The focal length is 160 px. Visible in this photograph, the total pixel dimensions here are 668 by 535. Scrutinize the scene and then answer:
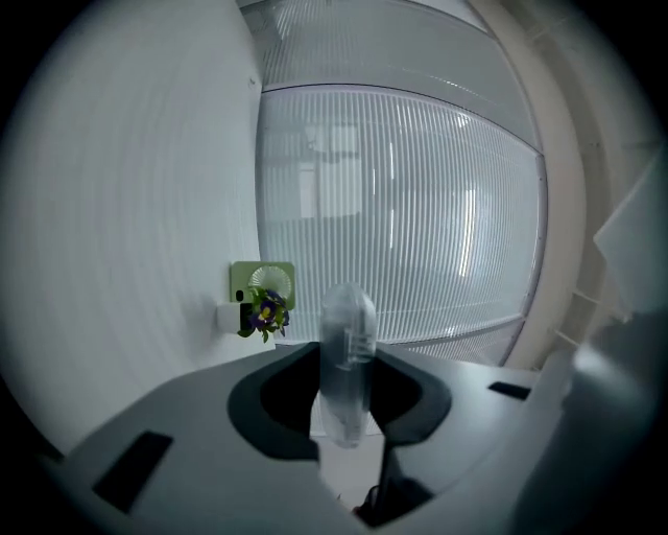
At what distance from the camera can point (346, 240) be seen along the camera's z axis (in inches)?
20.59

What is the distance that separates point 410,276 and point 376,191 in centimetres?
32.8

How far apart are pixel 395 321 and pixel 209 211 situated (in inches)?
28.02

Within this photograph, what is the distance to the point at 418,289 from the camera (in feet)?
1.87

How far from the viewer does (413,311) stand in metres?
0.60

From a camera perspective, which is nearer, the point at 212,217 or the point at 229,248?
the point at 212,217

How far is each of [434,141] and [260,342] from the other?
978 mm

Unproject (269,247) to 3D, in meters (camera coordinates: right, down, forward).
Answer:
(-0.231, -0.075, 0.530)

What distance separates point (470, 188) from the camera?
1.489ft

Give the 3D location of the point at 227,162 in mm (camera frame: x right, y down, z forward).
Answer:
(-281, -276, 316)

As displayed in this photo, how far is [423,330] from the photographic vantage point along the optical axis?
2.053ft

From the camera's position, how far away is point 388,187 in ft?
1.54

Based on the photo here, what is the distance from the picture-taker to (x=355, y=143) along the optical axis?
429mm

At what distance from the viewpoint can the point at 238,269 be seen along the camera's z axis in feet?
1.20

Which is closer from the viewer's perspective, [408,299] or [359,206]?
[359,206]

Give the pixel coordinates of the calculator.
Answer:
[347, 361]

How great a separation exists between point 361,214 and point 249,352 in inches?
23.06

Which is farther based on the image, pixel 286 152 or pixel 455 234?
pixel 455 234
